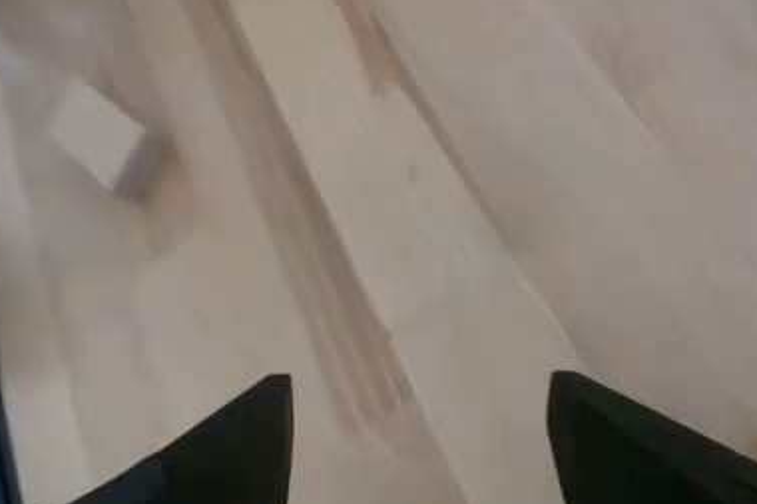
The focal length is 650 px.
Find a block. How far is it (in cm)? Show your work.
Location: (102, 138)
Opposite edges: (85, 168), (126, 114)
Size in pixels = √((126 − 85)² + (168 − 114)²) = 68 px
Actual size ≈ 2.9 cm
Distance = focal length × actual size / size in pixels = 650 × 2.9 / 68 = 27.7 cm
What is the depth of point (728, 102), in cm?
16.1
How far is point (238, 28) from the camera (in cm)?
25.7
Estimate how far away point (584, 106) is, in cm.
18.0
